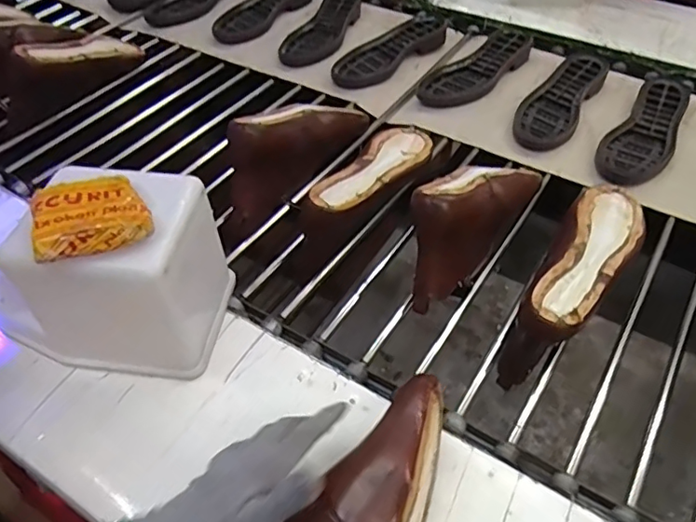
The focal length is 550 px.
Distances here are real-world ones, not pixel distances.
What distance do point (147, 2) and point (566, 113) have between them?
3.194ft

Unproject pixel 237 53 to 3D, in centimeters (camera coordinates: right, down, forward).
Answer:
(-22.6, -42.2, 112.2)

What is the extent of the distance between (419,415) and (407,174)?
0.399 meters

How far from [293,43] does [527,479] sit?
926 millimetres

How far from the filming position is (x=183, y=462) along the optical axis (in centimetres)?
51.3

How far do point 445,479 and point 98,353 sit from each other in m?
0.366

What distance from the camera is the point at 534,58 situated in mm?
1065

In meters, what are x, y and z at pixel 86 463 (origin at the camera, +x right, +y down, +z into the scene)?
(-0.247, 0.191, 0.520)

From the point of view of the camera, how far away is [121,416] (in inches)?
21.62

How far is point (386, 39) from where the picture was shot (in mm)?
1078

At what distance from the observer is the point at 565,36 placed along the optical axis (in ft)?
3.525

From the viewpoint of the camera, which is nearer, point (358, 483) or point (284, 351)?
point (358, 483)

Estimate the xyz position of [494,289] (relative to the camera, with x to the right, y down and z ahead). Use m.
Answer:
(0.240, 0.047, 0.907)

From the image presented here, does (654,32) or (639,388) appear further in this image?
(654,32)

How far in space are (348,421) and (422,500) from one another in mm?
112

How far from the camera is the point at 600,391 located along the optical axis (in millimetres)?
605

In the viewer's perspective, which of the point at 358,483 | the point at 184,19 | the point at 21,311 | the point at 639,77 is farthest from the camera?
the point at 184,19

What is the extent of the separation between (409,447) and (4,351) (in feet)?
1.468

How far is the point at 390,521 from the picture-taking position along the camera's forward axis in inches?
16.10

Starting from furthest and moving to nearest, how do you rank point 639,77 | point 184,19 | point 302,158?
point 184,19, point 639,77, point 302,158

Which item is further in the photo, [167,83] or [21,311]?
[167,83]

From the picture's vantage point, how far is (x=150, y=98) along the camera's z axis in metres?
1.024

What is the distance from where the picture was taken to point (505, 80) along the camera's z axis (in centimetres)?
101.3
